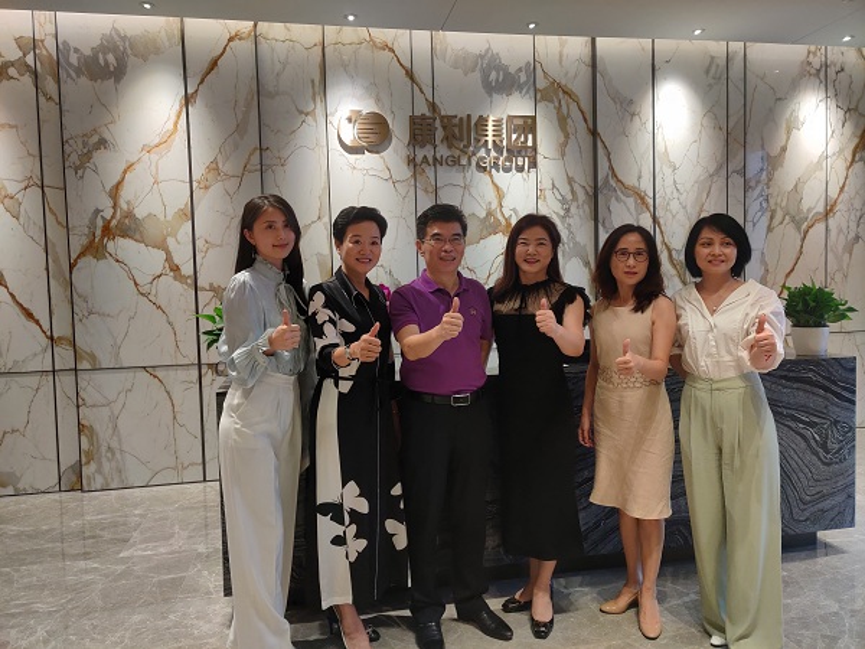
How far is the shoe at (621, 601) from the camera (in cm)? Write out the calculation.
Opposite edges: (606, 614), (638, 590)
Physical size parallel to the image plane ≈ 17.0 cm
Size in the image = √((638 − 606)² + (614 − 590)²) = 40 px
Focal length ≈ 670 px
Distance = focal length × physical size ÷ size in the image = 670 × 17.0 ÷ 40 = 284.8 cm
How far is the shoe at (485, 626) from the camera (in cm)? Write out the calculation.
Opposite edges: (457, 609), (512, 639)
Physical size parallel to the image plane ≈ 25.5 cm
Size in the image = √((512 − 457)² + (639 − 609)²) = 63 px
Distance = focal length × physical size ÷ size in the image = 670 × 25.5 ÷ 63 = 271.2 cm
